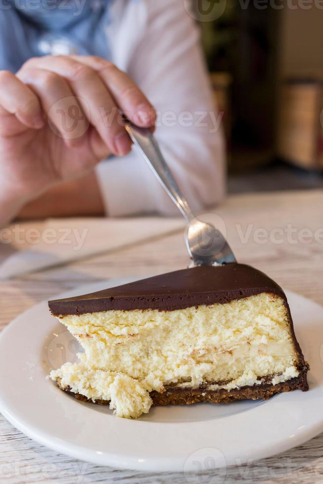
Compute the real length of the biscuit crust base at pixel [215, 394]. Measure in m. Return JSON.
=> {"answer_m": 0.114}
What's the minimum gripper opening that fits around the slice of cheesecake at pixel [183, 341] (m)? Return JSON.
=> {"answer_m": 0.062}
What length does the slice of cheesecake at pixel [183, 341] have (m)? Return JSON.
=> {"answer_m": 0.116}
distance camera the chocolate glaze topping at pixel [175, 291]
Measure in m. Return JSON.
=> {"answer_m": 0.328}
